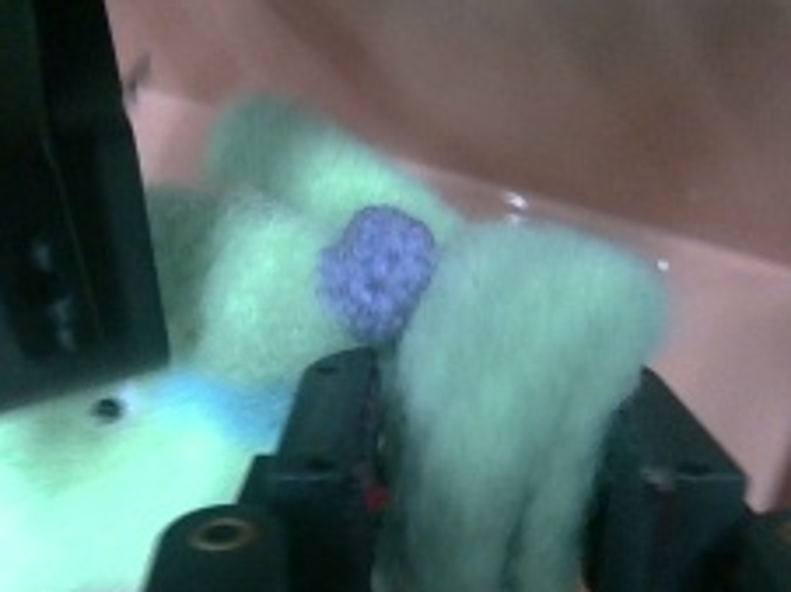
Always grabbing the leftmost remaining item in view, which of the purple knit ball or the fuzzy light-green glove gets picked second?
the fuzzy light-green glove

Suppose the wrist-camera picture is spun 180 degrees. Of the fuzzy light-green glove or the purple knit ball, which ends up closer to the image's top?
the fuzzy light-green glove

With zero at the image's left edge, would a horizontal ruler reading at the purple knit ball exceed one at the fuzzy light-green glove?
no

